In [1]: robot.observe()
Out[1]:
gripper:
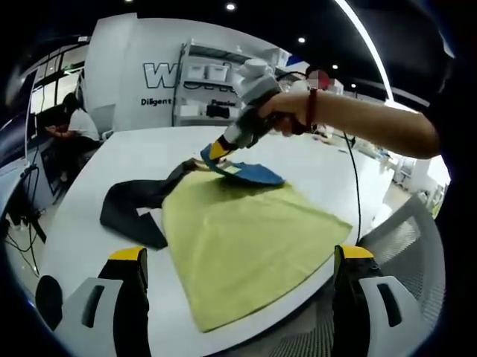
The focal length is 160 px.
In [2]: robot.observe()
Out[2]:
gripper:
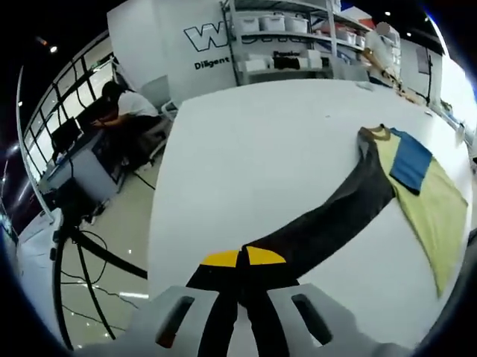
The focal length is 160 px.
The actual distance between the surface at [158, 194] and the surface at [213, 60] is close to 243.8 centimeters.
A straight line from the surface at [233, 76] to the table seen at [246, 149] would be 236.9 centimeters long.
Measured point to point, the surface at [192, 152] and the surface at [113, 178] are 172.1 centimeters apart.
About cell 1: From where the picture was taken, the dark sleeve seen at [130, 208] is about 25.2 centimeters away.
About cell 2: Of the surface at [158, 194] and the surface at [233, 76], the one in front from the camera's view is the surface at [158, 194].
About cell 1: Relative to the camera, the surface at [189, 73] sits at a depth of 175.0 centimeters.
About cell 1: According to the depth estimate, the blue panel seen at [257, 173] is 49.5 centimeters from the camera.
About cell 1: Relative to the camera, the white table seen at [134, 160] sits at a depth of 46.9 centimeters.
